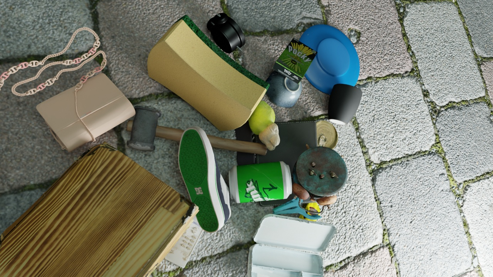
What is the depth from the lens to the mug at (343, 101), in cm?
101.1
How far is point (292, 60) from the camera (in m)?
0.94
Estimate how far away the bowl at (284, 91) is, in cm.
95.2
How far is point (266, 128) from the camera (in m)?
0.81
